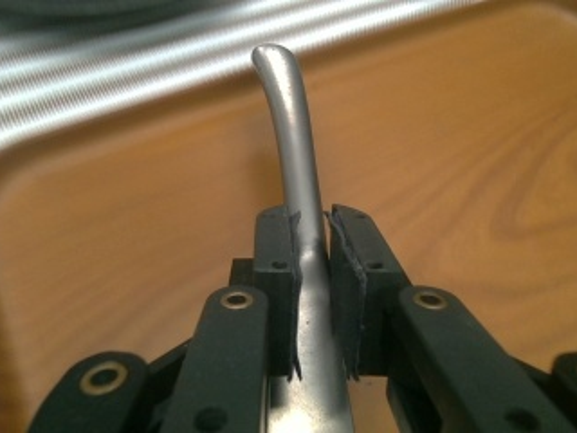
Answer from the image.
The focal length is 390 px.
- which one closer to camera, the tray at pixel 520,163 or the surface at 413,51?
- The tray at pixel 520,163, by the look of it.
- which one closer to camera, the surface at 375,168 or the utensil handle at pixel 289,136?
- The utensil handle at pixel 289,136, by the look of it.
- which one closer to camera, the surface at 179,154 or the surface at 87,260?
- The surface at 87,260, by the look of it.
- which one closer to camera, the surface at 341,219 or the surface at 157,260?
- The surface at 341,219, by the look of it.
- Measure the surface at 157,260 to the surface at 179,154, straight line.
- Roughly 5.2cm.
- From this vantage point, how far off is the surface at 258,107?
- It's 18.9cm away.
